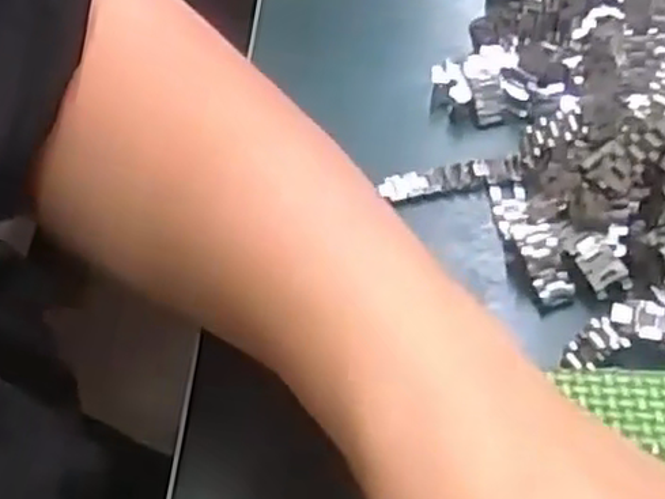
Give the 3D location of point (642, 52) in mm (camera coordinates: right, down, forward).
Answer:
(119, -76, 342)

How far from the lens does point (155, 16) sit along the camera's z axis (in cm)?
28.2

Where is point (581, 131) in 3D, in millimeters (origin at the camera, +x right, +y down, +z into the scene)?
(92, -44, 331)

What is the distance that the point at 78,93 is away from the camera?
256 mm

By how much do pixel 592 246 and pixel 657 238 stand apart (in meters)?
0.02

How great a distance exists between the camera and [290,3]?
46.7cm

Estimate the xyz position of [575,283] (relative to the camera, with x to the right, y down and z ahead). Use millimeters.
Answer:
(84, 11, 314)

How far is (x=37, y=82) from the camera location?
0.25 metres

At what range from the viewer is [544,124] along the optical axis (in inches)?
13.33

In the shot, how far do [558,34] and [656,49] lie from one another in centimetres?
6.1

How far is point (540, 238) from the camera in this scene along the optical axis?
315mm

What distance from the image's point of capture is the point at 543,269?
31.4 cm

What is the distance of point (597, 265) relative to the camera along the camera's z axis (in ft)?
1.01

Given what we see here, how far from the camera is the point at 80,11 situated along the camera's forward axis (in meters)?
0.26
